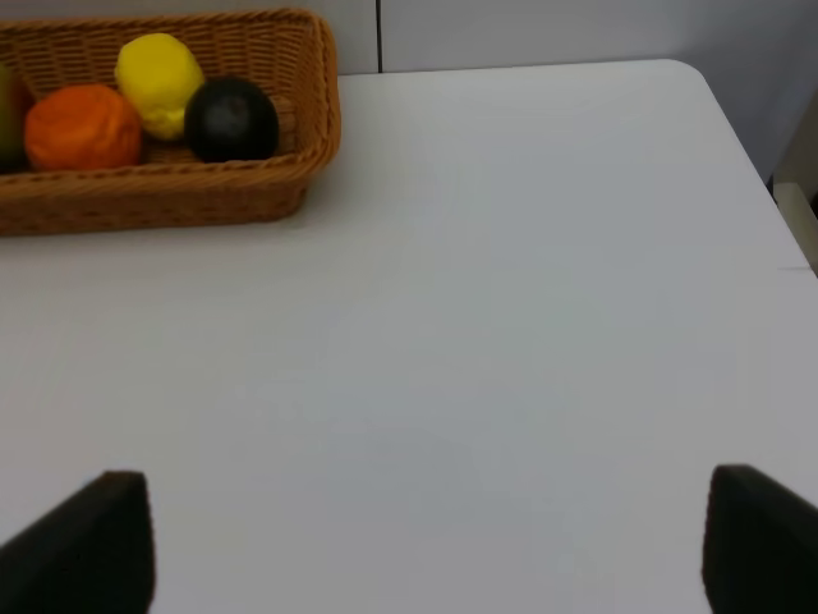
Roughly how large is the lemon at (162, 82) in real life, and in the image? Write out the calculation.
Physical size ≈ 6.3 cm
Edges: (135, 40), (183, 114)
Size in the image = √((183 − 135)² + (114 − 40)²) = 88 px
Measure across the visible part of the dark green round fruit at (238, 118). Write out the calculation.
Physical size ≈ 6.0 cm
Edges: (185, 122), (276, 116)
Size in the image = √((276 − 185)² + (122 − 116)²) = 91 px
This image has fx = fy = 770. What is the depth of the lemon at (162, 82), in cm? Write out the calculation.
Distance from the camera = focal length × physical size ÷ size in the image = 770 × 6.3 ÷ 88 = 55.1 cm
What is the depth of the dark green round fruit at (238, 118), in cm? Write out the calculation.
Distance from the camera = focal length × physical size ÷ size in the image = 770 × 6.0 ÷ 91 = 50.8 cm
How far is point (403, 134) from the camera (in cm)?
59.9
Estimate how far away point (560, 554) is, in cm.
37.3
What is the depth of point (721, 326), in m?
0.47
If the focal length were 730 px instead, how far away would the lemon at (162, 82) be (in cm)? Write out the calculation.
Distance from the camera = focal length × physical size ÷ size in the image = 730 × 6.3 ÷ 88 = 52.3 cm
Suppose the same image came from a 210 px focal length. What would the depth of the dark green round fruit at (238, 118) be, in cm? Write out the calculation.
Distance from the camera = focal length × physical size ÷ size in the image = 210 × 6.0 ÷ 91 = 13.8 cm
